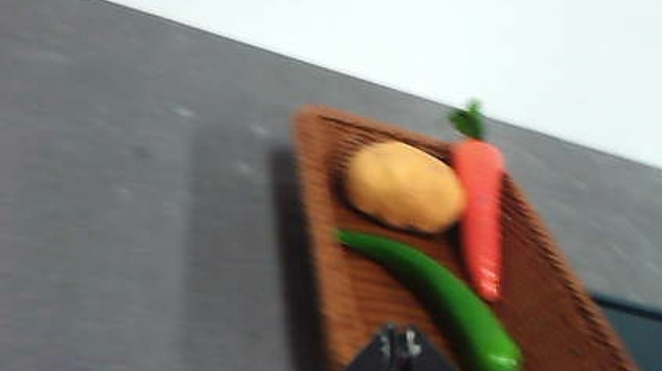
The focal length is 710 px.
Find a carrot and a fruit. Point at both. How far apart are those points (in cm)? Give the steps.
Carrot: pixel (481, 230), depth ≈ 52.7 cm
Fruit: pixel (404, 183), depth ≈ 51.2 cm
Offset across the image ≈ 6.7 cm
Depth offset = 52.7 − 51.2 = 1.5 cm
Distance = √(offset across the image² + depth offset²) = √(6.7² + 1.5²) = 6.9 cm
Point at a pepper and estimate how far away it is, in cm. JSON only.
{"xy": [435, 301], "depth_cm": 45.9}
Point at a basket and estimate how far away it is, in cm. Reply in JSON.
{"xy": [576, 348], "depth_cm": 45.2}
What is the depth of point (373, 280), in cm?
47.7
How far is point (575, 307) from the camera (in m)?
0.470
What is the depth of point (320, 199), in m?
0.435
